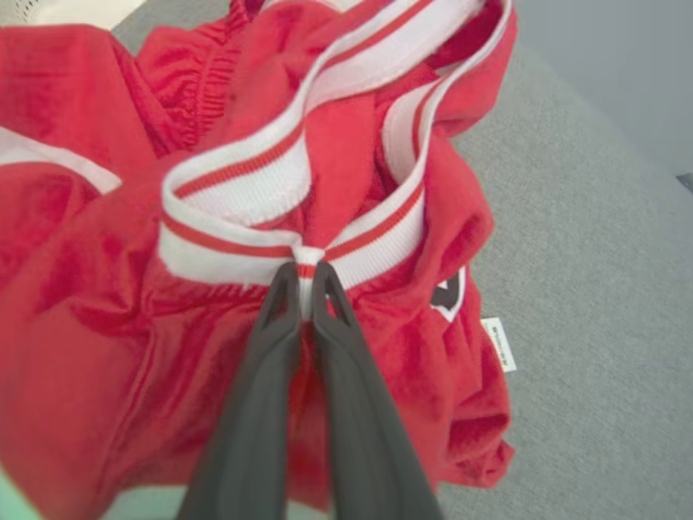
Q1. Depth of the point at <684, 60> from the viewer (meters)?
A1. 0.448 meters

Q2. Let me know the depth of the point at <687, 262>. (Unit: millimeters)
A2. 262 millimeters

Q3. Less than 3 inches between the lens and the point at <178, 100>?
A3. No

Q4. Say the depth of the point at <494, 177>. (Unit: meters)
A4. 0.222 meters

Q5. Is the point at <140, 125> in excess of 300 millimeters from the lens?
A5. No

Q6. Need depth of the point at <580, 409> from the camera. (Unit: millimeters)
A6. 199 millimeters

